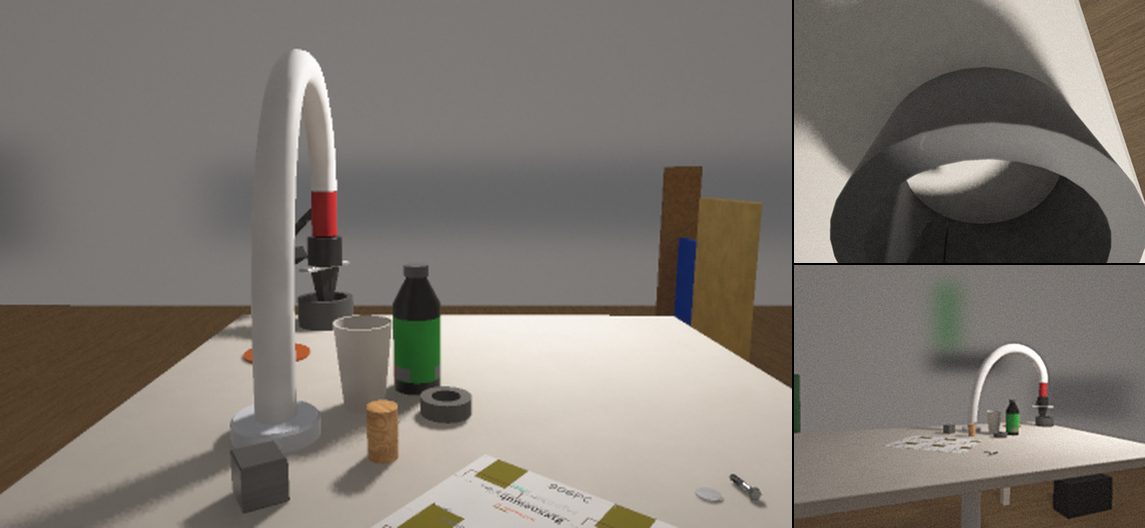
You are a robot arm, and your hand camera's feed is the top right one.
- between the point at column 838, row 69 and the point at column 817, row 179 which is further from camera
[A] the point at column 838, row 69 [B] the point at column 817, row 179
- [B]
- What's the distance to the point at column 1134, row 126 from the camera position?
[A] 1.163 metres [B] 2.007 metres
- [A]
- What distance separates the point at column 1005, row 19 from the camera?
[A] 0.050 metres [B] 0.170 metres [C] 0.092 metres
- [C]
